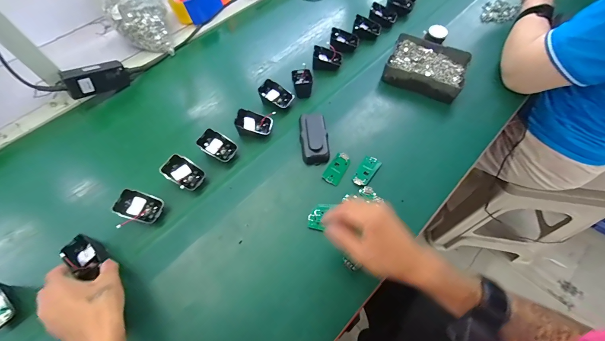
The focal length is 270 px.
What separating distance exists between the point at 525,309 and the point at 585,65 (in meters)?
0.417

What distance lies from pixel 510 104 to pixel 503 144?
0.153 m

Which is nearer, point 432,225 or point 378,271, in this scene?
point 378,271

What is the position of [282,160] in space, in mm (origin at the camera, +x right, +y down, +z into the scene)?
(-37, -18, 505)

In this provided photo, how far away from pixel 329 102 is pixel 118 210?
1.419ft

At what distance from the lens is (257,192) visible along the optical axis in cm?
46.8

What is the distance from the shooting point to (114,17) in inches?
23.67

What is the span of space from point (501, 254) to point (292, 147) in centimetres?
108.3

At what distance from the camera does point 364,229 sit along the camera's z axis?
0.335 meters

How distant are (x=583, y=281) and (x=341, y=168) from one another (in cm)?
124.9

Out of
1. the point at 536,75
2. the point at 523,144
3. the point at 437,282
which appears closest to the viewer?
the point at 437,282

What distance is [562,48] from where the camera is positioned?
468 mm

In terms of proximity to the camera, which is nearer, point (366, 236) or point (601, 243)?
point (366, 236)

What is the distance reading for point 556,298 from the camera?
102.7cm

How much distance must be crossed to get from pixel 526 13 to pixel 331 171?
1.809 ft

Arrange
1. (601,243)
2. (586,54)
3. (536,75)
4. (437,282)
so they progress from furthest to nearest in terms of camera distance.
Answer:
(601,243) > (536,75) > (586,54) > (437,282)

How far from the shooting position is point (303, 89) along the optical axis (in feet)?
1.882

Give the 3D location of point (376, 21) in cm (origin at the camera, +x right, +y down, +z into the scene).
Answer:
(18.7, -37.5, 67.5)

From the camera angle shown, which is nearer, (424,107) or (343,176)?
(343,176)

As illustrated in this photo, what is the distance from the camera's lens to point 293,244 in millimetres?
429

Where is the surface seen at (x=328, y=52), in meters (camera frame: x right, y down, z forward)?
(0.059, -0.272, 0.618)

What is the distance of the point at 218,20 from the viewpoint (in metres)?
0.755

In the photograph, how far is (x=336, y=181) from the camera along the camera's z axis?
475mm
